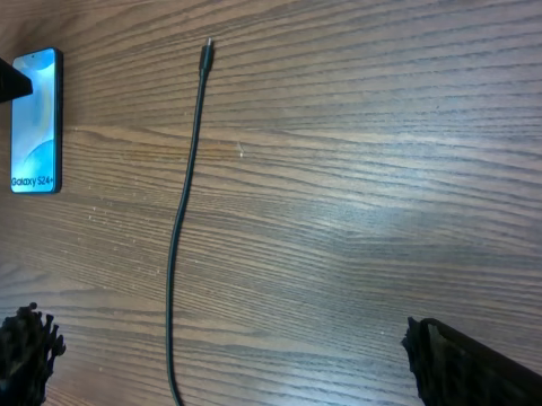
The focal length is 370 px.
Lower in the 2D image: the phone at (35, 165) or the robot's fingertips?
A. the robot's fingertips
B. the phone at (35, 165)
A
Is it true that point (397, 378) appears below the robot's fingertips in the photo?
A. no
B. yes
B
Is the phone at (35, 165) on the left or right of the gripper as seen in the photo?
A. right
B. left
B
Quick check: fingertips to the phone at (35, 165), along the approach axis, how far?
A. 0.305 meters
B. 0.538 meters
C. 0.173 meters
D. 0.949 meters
A
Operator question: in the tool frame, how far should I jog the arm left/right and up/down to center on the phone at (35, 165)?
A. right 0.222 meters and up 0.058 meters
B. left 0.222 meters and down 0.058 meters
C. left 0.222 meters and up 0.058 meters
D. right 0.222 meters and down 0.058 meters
B
